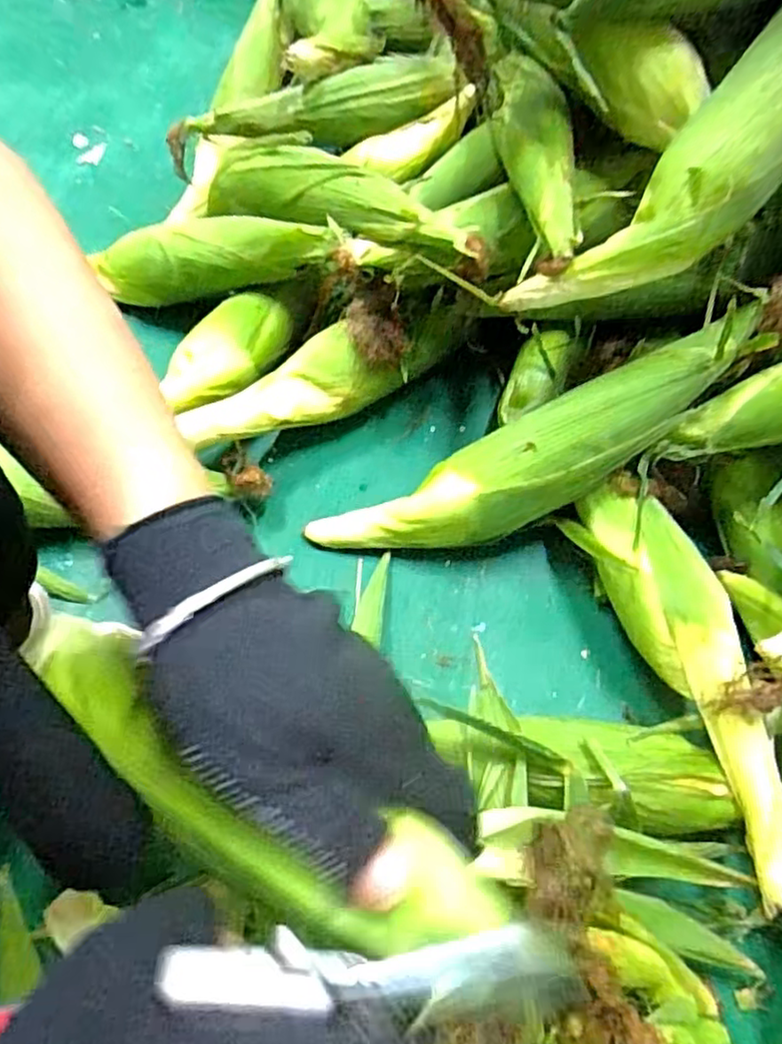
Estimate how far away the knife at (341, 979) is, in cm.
18.8
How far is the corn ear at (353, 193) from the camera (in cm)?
55.3
